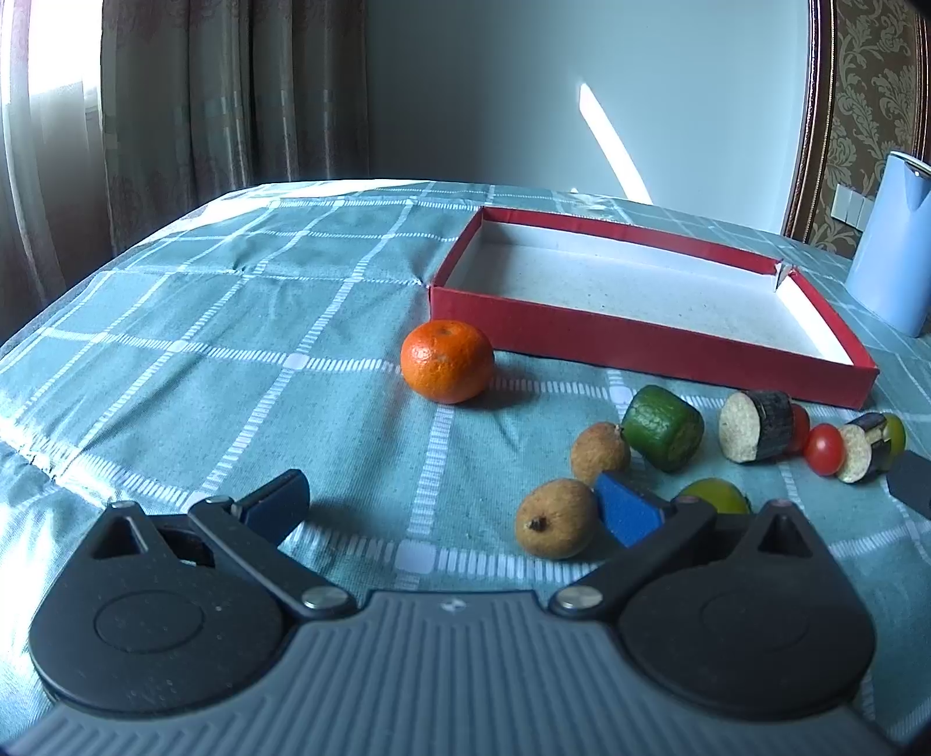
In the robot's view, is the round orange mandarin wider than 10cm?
No.
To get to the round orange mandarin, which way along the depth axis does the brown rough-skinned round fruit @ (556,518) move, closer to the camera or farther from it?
Farther.
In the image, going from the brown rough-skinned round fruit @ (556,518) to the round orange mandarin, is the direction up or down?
Up.
